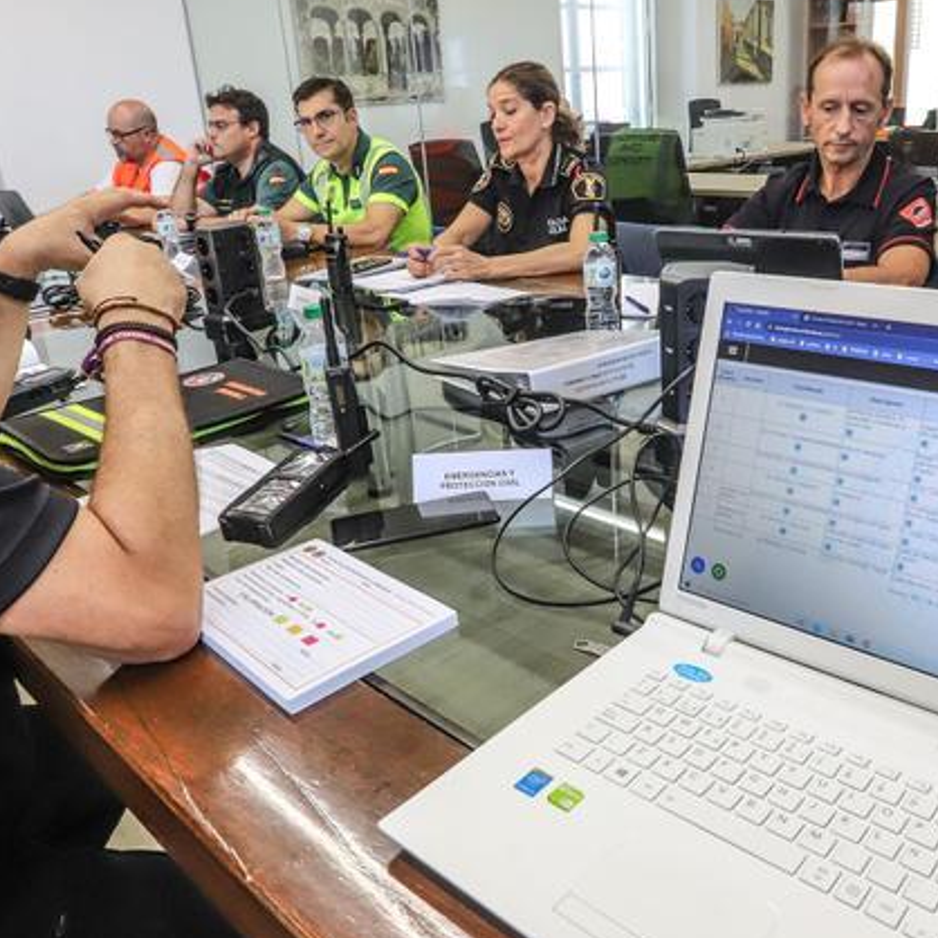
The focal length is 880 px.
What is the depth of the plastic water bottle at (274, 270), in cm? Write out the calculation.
Endpoints: (265, 215), (284, 338)
True span ≈ 30.1 cm
Apparent span = √((284 − 265)² + (338 − 215)²) = 124 px
Distance from the camera = focal length × true span ÷ apparent span = 880 × 30.1 ÷ 124 = 213.6 cm
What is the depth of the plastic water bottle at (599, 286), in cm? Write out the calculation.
Endpoints: (601, 229), (601, 330)
True span ≈ 19.9 cm
Apparent span = 330 − 229 = 101 px
Distance from the camera = focal length × true span ÷ apparent span = 880 × 19.9 ÷ 101 = 173.4 cm
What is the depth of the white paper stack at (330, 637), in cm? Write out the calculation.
Endpoints: (201, 638), (457, 614)
True span ≈ 22.9 cm
Apparent span = √((457 − 201)² + (638 − 614)²) = 257 px
Distance from the camera = focal length × true span ÷ apparent span = 880 × 22.9 ÷ 257 = 78.4 cm
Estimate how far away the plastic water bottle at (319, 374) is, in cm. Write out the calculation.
Endpoints: (308, 302), (323, 447)
True span ≈ 19.7 cm
Apparent span = √((323 − 308)² + (447 − 302)²) = 146 px
Distance from the camera = focal length × true span ÷ apparent span = 880 × 19.7 ÷ 146 = 118.7 cm
